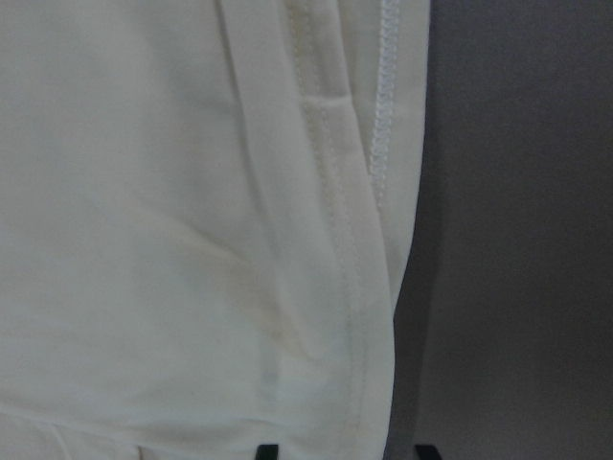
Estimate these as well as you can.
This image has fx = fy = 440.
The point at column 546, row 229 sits 17 centimetres from the camera.
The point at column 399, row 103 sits 17 centimetres from the camera.
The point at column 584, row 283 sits 17 centimetres from the camera.
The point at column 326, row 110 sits 17 centimetres from the camera.
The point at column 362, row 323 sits 18 centimetres from the camera.
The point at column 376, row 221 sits 17 centimetres from the camera.
